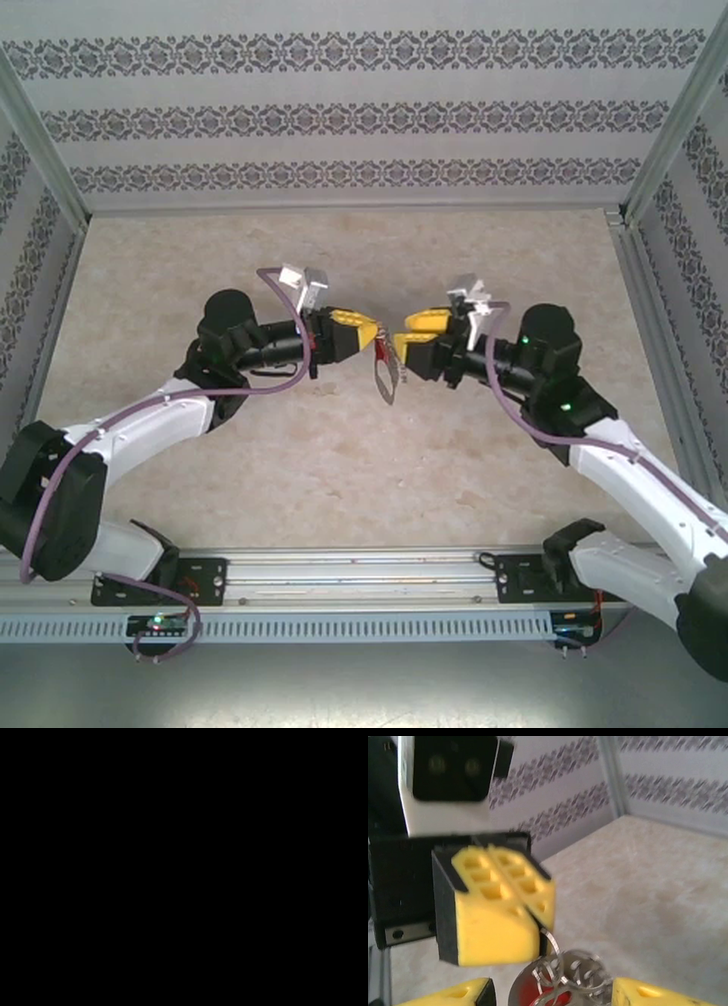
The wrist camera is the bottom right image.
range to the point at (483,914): 5 inches.
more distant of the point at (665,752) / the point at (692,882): The point at (665,752).
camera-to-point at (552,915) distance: 5 inches.
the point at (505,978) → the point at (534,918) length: 16 inches.
